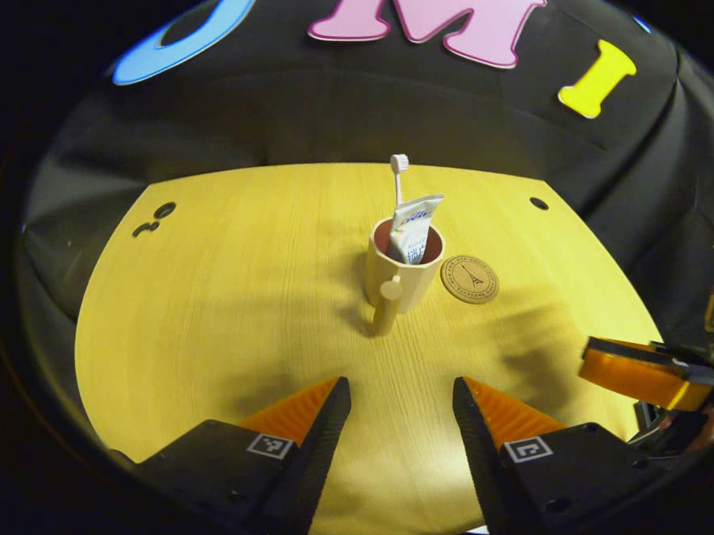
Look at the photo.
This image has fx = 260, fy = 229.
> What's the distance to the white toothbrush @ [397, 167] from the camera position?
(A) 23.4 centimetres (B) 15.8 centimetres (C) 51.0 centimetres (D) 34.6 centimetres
(A) 23.4 centimetres
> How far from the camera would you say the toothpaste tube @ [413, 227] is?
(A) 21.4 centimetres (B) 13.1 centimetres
(A) 21.4 centimetres
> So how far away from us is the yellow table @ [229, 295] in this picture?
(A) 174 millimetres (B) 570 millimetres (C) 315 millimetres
(C) 315 millimetres
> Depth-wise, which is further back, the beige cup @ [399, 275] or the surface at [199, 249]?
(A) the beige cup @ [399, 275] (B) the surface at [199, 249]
(B) the surface at [199, 249]
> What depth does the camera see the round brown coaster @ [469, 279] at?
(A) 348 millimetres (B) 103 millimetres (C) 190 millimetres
(A) 348 millimetres
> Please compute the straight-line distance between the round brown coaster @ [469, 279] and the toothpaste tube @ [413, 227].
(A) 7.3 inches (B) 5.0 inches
(A) 7.3 inches
